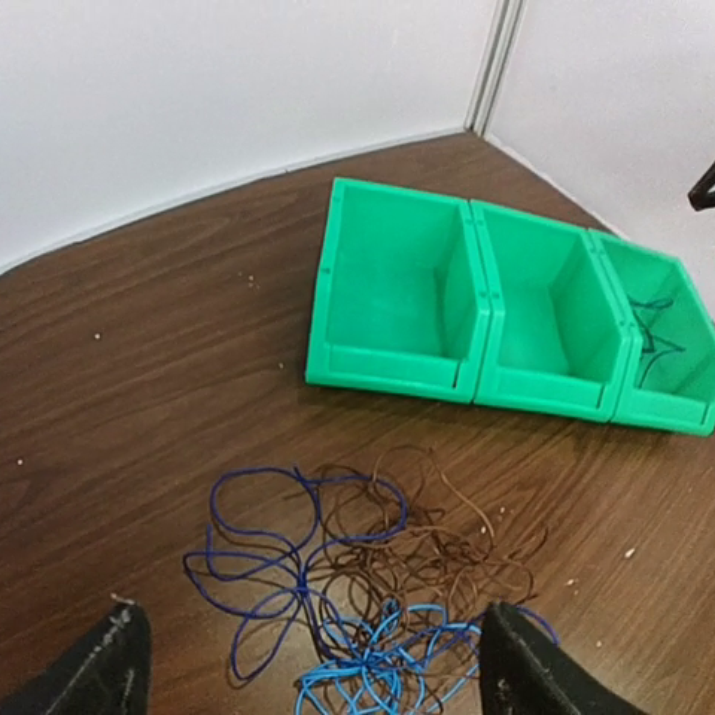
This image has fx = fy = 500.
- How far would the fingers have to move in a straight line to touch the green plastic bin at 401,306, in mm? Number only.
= 363
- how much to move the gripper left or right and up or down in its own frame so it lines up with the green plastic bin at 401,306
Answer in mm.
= right: 76; down: 38
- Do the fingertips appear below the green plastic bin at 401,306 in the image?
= yes
